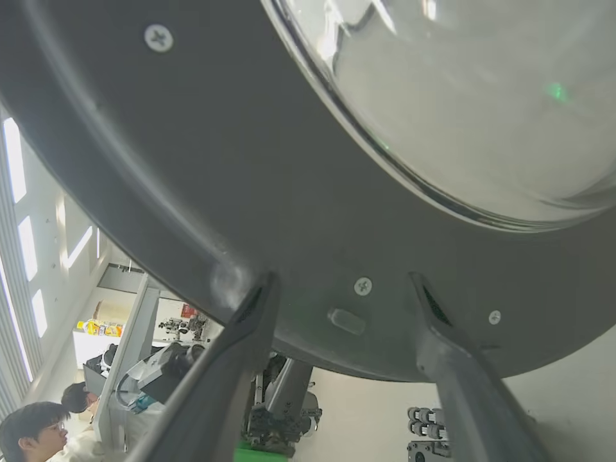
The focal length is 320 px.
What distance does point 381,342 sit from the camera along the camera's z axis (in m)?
0.12

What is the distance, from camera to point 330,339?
0.12 metres

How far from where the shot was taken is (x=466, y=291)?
0.14 m

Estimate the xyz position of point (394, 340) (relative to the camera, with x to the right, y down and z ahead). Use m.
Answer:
(0.036, 0.046, 0.127)

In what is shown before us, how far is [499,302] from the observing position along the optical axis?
0.467 ft

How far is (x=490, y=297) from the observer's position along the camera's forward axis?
0.14 m

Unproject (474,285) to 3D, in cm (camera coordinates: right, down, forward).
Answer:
(7.8, 2.5, 14.1)

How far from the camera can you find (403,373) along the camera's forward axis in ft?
0.44

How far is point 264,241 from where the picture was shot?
0.386ft

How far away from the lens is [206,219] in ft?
0.36

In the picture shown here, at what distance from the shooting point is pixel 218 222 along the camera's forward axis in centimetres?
11.3
